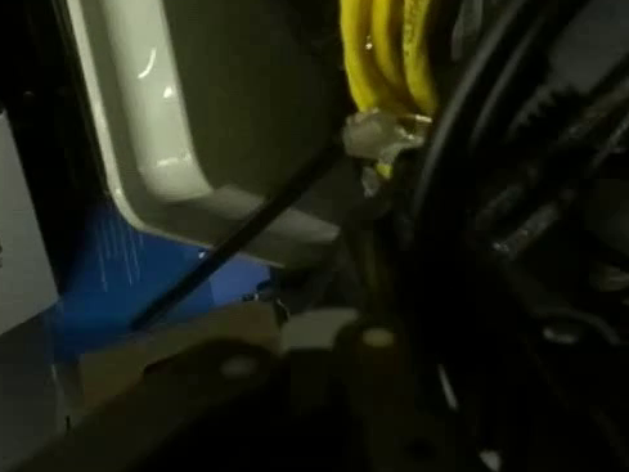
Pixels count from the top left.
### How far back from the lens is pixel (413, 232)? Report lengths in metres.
approximately 0.144 m

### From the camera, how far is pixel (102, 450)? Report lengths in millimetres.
approximately 100 mm

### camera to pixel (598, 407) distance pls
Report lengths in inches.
approximately 4.1 in

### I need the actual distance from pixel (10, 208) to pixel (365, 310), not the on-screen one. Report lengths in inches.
approximately 8.8 in

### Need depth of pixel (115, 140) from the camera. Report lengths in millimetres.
approximately 197 mm

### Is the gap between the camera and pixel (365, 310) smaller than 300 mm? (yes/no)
yes

